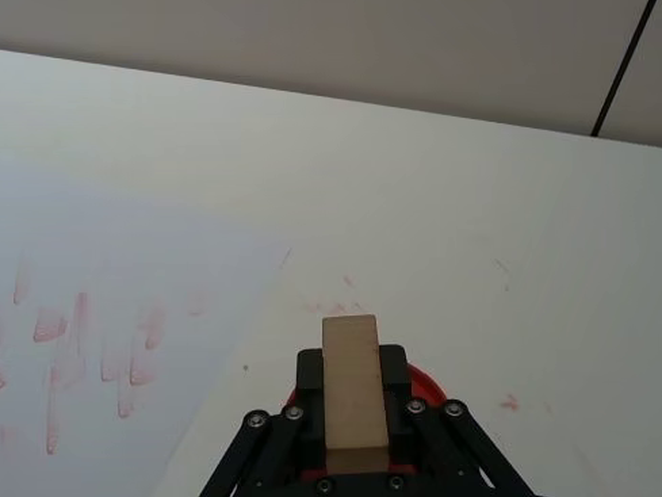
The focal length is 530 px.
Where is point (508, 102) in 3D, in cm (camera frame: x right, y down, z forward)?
(13.0, -10.7, 38.2)

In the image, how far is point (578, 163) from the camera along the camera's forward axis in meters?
0.34

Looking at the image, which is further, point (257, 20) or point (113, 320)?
point (257, 20)

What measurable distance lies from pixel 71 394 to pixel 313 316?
0.11 metres

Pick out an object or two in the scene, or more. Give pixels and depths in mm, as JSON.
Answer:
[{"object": "stamp", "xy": [351, 393], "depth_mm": 149}]

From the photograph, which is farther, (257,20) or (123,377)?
(257,20)

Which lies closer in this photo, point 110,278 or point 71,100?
point 110,278

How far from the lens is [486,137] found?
0.36 meters

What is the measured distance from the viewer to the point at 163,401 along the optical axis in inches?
9.05

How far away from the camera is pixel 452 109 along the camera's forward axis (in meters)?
0.39

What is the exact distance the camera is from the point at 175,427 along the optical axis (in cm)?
22.4

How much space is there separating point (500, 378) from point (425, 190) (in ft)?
0.41

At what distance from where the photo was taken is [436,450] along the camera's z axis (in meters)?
0.13

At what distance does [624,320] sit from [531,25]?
0.670 ft

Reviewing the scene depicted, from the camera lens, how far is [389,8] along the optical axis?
0.36m

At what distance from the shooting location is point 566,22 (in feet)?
1.12

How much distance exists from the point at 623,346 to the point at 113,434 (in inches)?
9.31

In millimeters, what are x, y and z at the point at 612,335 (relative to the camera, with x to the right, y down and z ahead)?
(140, 43, 262)
